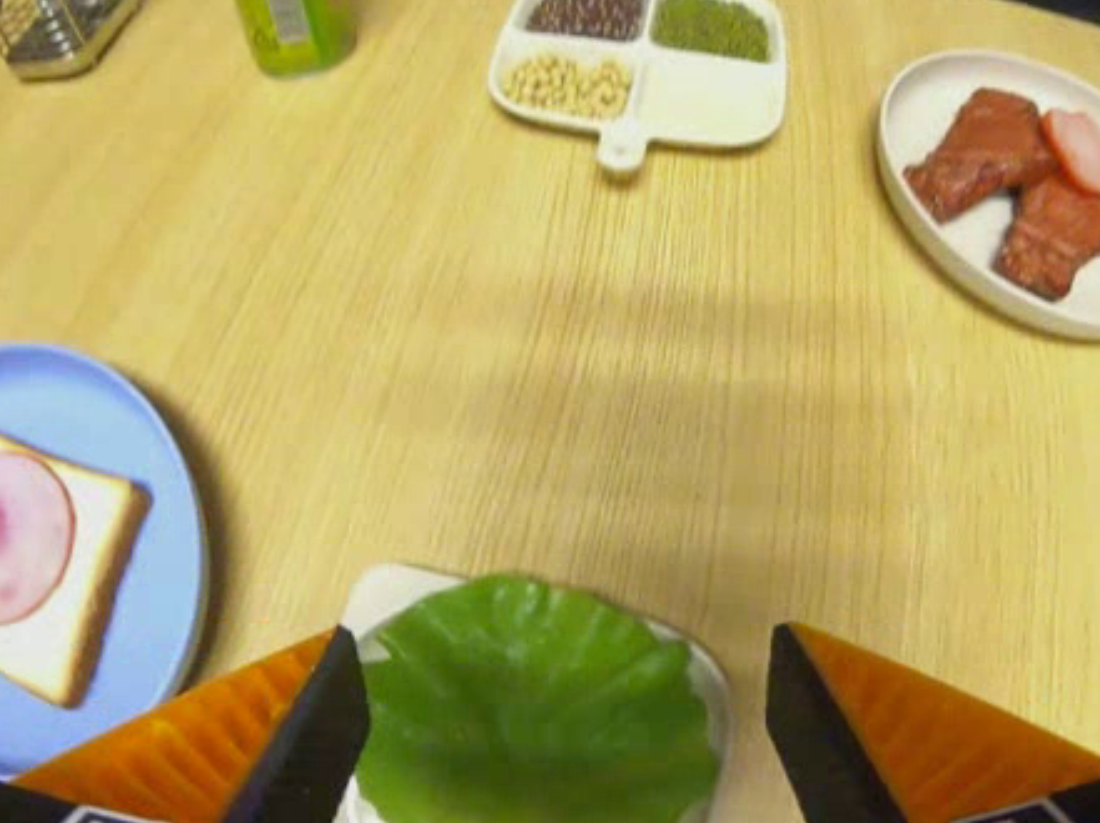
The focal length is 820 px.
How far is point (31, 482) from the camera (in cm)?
26.0
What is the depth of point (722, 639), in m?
0.262
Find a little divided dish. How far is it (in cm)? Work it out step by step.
Pixel: (632, 88)
Edges: (492, 54), (787, 91)
Span in the image = √((787 − 492)² + (91 − 54)²) = 297 px
Actual span ≈ 15.8 cm
Distance = focal length × actual span / span in the image = 820 × 15.8 / 297 = 43.6 cm
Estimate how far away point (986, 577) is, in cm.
26.9
